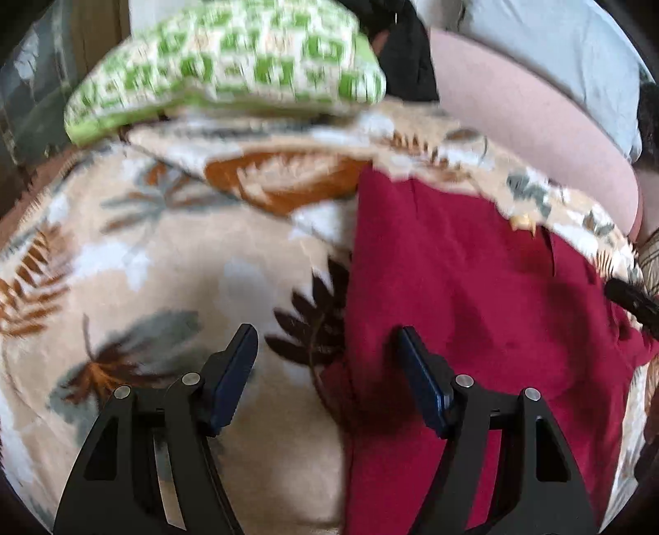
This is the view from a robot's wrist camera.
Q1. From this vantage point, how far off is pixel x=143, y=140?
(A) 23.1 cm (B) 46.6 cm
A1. A

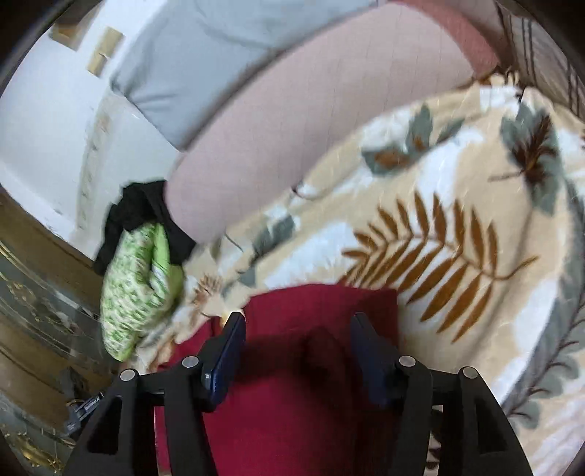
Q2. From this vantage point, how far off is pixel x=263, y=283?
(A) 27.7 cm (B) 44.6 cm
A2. A

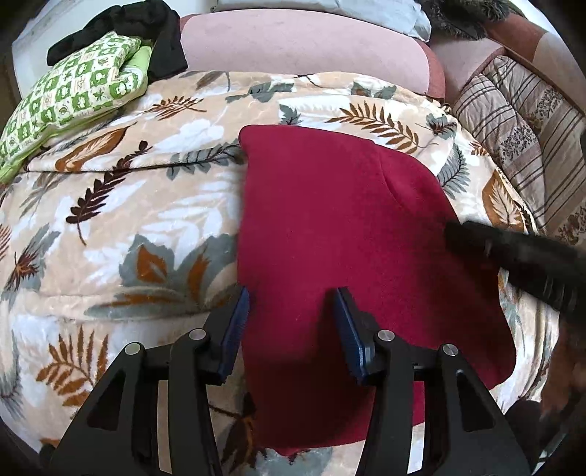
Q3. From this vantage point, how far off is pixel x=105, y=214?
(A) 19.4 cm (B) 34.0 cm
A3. A

